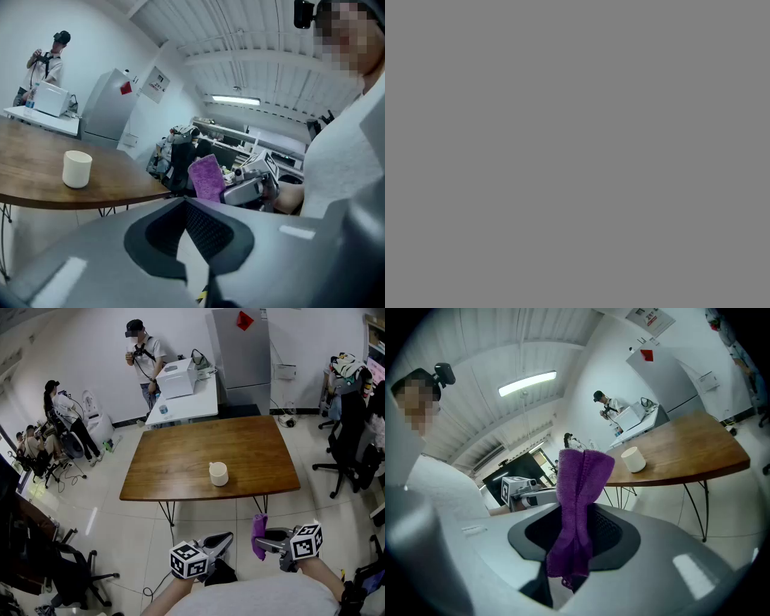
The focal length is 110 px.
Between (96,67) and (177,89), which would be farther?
(177,89)

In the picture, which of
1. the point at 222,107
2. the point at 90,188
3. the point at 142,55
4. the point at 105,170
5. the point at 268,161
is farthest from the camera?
the point at 222,107

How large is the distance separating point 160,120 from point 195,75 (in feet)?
5.574

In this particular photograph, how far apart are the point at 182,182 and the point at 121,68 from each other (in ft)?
6.694

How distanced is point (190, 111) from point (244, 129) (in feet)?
6.362

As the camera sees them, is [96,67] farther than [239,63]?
No

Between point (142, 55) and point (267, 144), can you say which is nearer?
point (142, 55)

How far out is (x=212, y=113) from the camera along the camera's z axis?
3.709 m

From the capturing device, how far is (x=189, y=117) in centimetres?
314.4

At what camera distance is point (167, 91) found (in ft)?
6.724

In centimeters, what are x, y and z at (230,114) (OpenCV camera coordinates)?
(133.1, -135.6, 344.5)

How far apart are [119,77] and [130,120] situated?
837mm

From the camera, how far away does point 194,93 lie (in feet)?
9.530

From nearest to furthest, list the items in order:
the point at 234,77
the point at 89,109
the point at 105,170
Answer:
the point at 105,170 < the point at 89,109 < the point at 234,77

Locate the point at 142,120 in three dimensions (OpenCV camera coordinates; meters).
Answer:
(-0.971, -0.648, 1.868)

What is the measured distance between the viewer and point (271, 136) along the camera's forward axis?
2.906m

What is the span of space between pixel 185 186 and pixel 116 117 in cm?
130.2

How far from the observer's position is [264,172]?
216 millimetres

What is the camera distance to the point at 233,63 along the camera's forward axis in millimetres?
1616

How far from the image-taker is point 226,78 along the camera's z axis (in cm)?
224.7

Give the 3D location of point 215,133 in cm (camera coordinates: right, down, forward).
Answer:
(73.6, -62.5, 327.9)

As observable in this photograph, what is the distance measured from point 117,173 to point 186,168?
980 mm

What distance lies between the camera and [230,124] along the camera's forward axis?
144.29 inches
